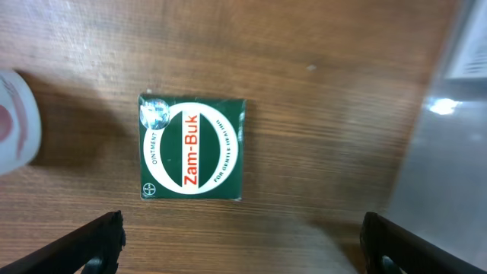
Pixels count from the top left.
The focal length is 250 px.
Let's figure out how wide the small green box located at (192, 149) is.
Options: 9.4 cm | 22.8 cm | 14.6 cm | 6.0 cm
6.0 cm
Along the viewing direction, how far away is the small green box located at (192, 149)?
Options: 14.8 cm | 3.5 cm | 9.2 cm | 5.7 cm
14.8 cm
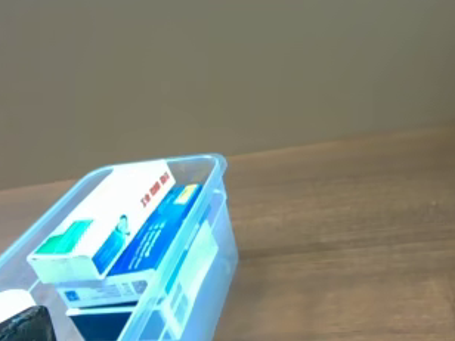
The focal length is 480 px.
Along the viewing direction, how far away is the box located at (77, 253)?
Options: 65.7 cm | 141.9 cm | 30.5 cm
30.5 cm
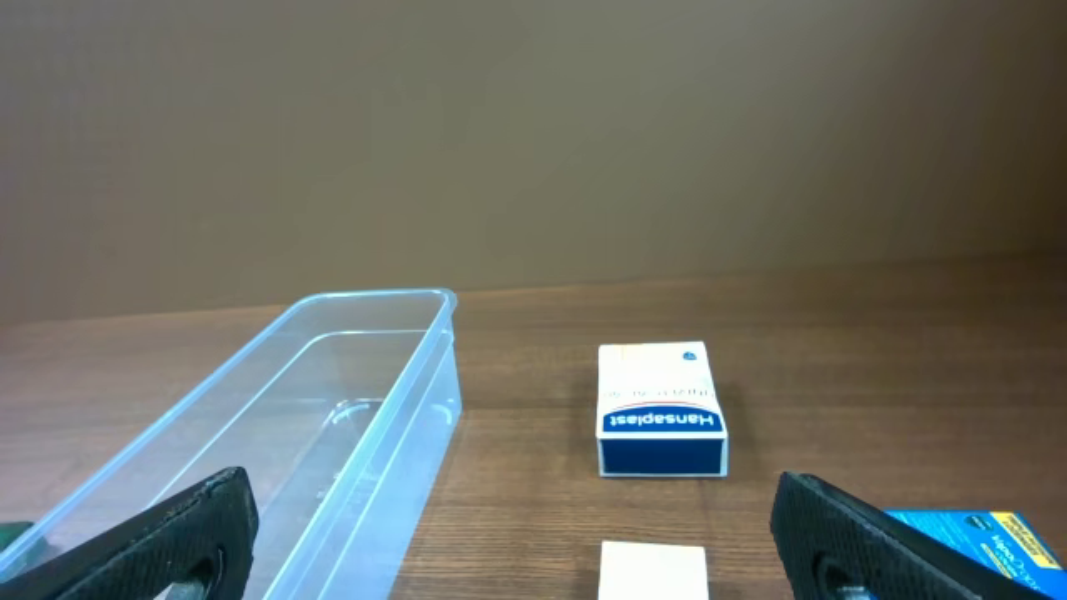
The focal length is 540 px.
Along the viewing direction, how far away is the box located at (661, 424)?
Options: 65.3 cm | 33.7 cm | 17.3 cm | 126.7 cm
33.7 cm
